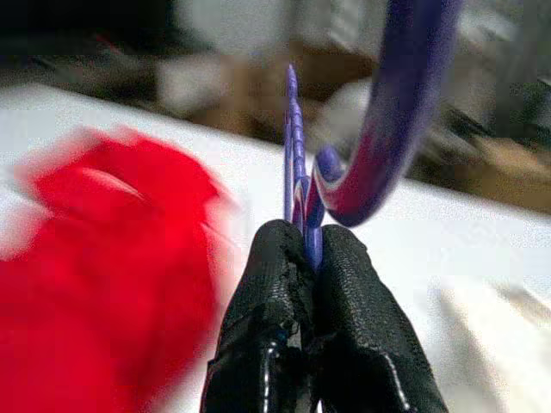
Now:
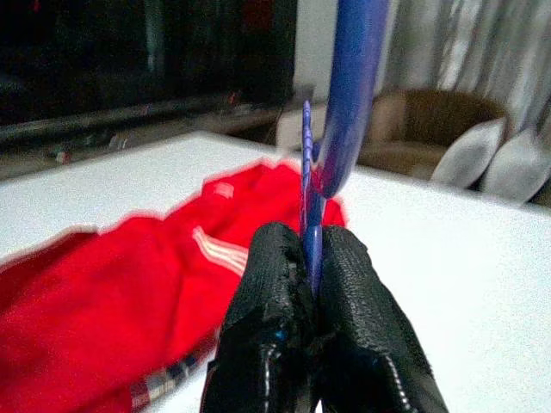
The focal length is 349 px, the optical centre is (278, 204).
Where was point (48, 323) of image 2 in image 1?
out of view
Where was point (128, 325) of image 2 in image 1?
out of view
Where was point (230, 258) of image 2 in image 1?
out of view
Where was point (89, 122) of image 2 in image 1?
out of view
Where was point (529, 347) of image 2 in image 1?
hidden
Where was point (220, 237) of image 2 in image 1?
out of view
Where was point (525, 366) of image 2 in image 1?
hidden
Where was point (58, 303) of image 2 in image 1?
out of view
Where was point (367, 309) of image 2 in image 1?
on the gripper
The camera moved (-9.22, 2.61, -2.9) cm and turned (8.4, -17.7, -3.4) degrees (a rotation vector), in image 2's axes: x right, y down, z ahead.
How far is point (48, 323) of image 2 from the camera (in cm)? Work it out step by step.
In image 1: out of view, so can't triangulate
Depth: about 21.6 cm
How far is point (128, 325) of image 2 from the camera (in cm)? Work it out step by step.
In image 1: out of view, so can't triangulate
Depth: about 23.5 cm
